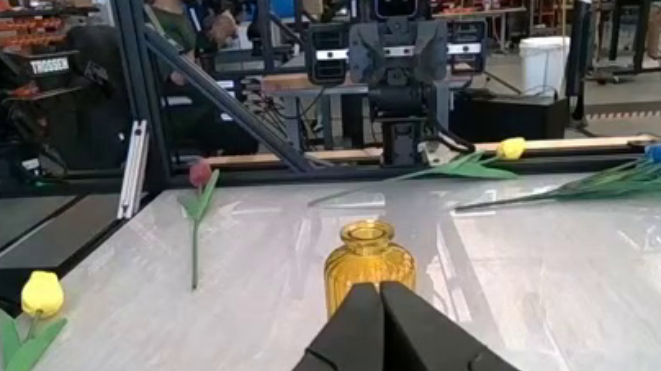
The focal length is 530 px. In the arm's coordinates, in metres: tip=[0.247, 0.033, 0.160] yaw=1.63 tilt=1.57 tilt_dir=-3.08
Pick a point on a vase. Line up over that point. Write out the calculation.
Vase: pixel (368, 263)
Spot straight below the gripper: below the picture
Error right in the picture ≈ 0.018 m
Error up in the picture ≈ 0.220 m
Picture right, in the arm's axes = (cos(yaw), sin(yaw)) = (cos(1.63), sin(1.63)) = (-0.059, 0.998)
Picture up, in the arm's axes = (-sin(yaw), cos(yaw)) = (-0.998, -0.059)
Move = error right * picture right + error up * picture up = 0.018 * (-0.059, 0.998) + 0.220 * (-0.998, -0.059) = (-0.221, 0.005) m
New position = tip + move = (0.247, 0.033) + (-0.221, 0.005) = (0.026, 0.038) m
Length of the move = sqrt((-0.221)^2 + 0.005^2) = 0.221 m
Lined up to begin with (within 0.02 m)? 0.221 >= 0.02, so no
